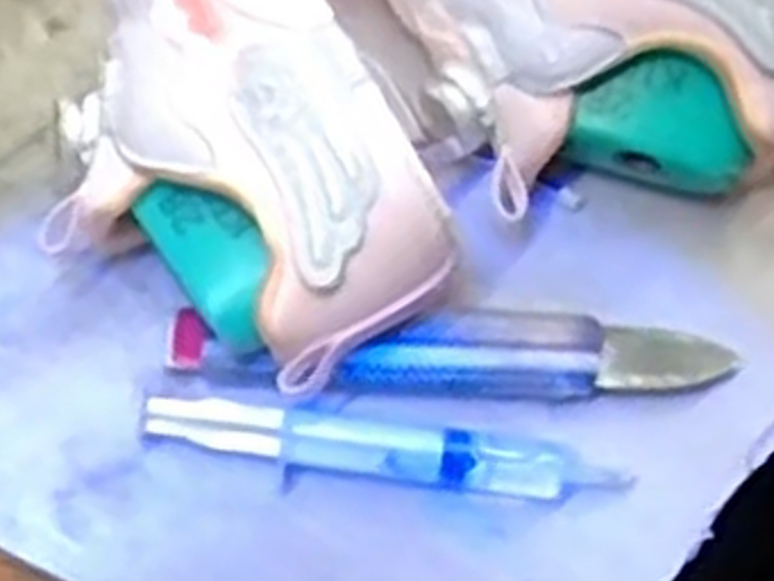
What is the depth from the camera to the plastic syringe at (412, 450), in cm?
46.8
